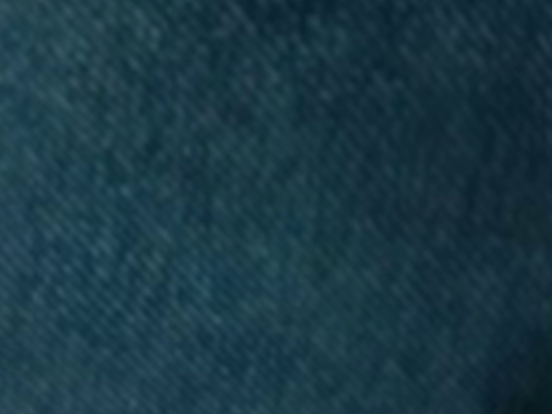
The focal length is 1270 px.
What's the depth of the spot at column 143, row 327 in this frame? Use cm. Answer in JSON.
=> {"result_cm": 12.5}
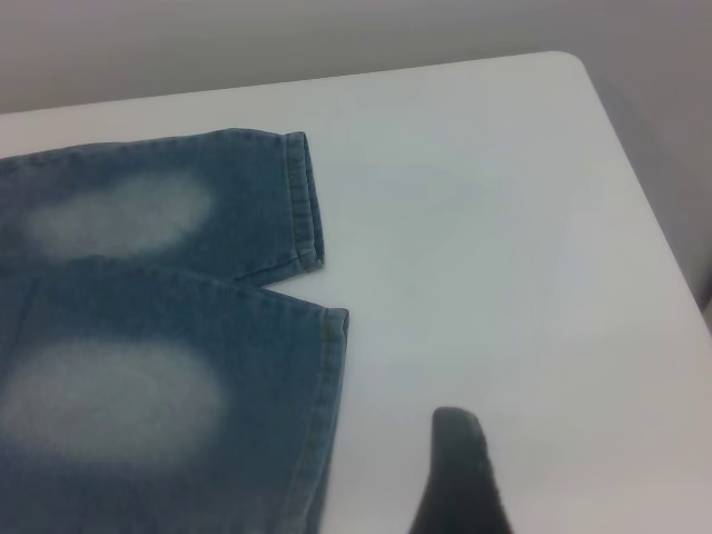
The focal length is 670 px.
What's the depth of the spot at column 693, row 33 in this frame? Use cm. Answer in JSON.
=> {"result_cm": 74.0}
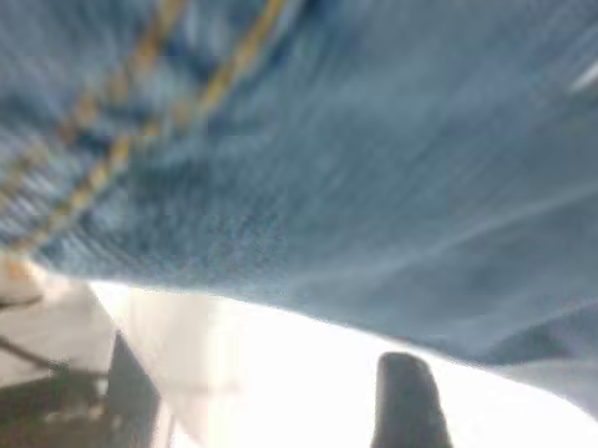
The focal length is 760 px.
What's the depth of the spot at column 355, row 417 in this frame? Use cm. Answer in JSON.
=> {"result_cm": 34.4}
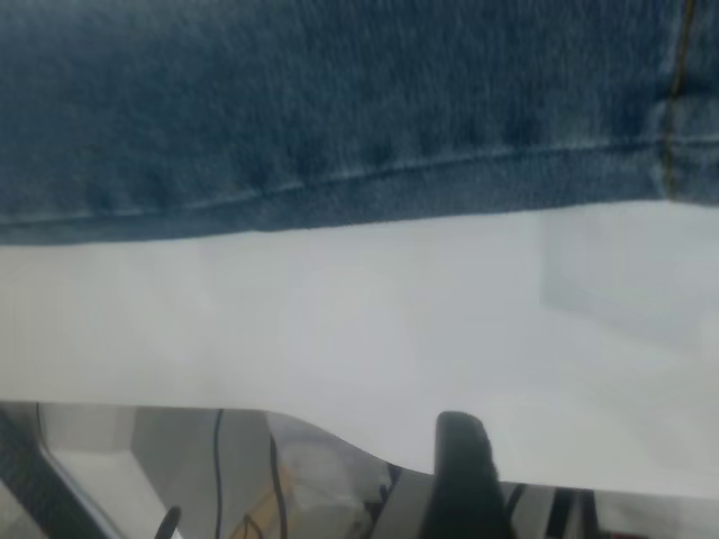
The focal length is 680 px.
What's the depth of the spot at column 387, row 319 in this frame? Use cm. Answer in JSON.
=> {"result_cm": 20.5}
